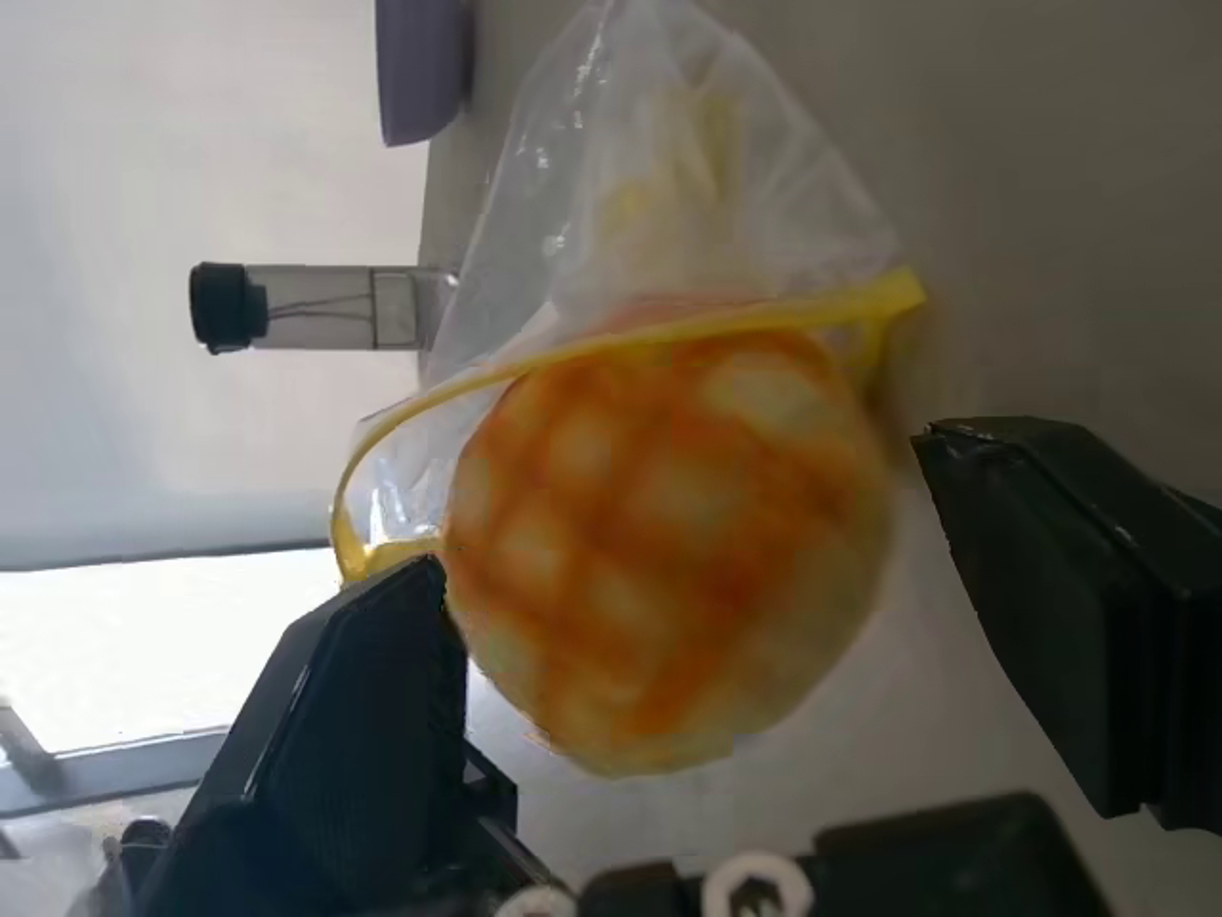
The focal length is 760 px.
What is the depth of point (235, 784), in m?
0.063
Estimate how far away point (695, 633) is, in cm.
9.0
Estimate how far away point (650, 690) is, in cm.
9.2
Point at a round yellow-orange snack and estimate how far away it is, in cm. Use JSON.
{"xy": [663, 535], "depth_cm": 8.8}
